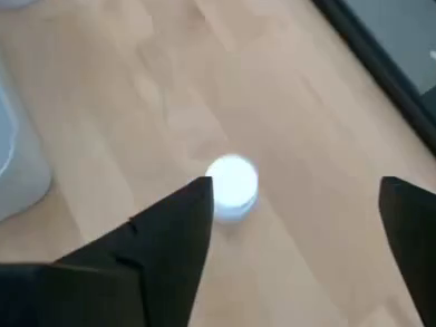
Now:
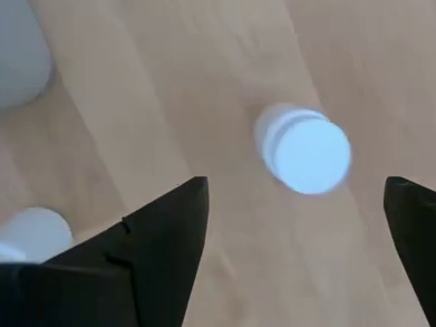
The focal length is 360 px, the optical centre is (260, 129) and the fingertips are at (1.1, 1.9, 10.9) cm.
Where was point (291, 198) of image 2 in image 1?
[244, 248]
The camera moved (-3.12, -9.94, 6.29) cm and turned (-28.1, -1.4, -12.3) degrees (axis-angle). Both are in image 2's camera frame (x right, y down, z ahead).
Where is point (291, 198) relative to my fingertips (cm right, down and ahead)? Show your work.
Same point in image 1: (244, 248)
Lens distortion: small
Without the rotation = (244, 248) rotated by (28.1, 1.4, 12.3) degrees = (248, 63)
Disparity in y = 63 − 198 = -135 px
Pixels from centre = 63 − 129 = -66 px
Depth = (focal length × move down − pixels from centre × move ahead) ÷ disparity = (360 × (-9.94) − (-66) × 6.29) ÷ (-135) = (-3578.4 − (-415.14)) ÷ (-135) = -3163.26 ÷ (-135) = 23.4 cm
Right of the camera = (x − centre x) × depth ÷ focal length = (291 − 260) × 23.4 ÷ 360 = 2.0 cm
Down from the camera = (y − centre y) × depth ÷ focal length = (198 − 129) × 23.4 ÷ 360 = 4.5 cm
Offset = (right, down, depth) − fingertips = (2.0, 4.5, 23.4) − (1.1, 1.9, 10.9) = (0.9, 2.6, 12.5) cm
Would the fingertips close on that exact spot? no
